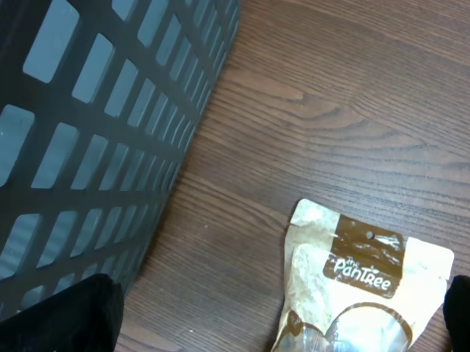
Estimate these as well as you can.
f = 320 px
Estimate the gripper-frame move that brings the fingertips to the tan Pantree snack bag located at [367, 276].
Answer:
Shift 8.8 centimeters right, 14.0 centimeters down and 15.8 centimeters forward.
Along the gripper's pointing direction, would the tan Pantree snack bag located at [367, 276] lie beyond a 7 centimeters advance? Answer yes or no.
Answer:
yes
